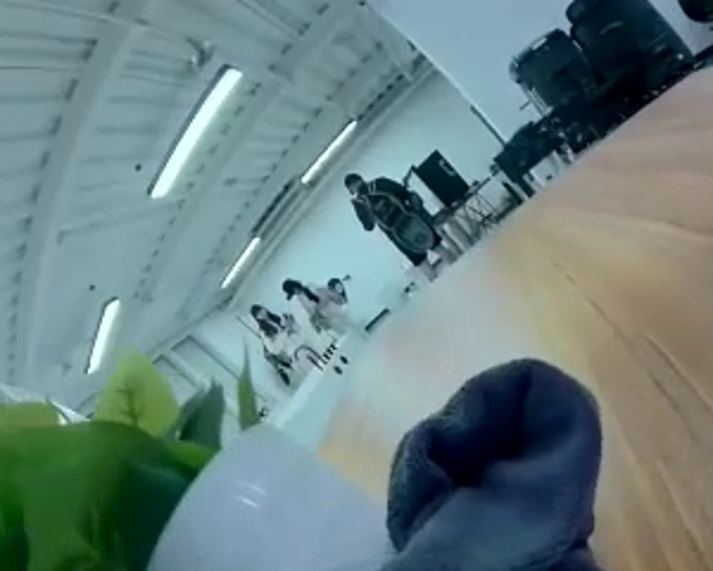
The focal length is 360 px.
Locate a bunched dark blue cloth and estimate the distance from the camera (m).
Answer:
(486, 498), 0.062 m

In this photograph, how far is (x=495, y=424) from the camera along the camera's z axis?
0.232ft

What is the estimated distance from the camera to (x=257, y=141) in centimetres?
447.1

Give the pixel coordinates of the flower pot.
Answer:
[260,512]

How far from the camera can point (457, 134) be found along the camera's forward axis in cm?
540.3

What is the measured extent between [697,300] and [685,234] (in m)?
0.088

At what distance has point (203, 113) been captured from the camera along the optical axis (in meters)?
2.710

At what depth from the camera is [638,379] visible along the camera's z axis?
139 millimetres

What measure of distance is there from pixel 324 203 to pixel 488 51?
3459mm

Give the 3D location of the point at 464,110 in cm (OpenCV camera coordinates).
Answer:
(151.5, -274.5, 535.2)

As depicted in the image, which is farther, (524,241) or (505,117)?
(505,117)

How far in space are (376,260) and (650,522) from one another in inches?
229.35

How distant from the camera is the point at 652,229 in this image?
240 millimetres

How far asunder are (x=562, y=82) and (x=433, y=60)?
103.2 centimetres

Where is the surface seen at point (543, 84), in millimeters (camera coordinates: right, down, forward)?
(1357, -1683, 2565)

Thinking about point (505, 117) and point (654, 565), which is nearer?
point (654, 565)

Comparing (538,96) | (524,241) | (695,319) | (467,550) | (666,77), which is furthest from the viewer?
(666,77)

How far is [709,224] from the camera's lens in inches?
7.07

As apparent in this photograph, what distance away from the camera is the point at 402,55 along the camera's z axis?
4.703 meters
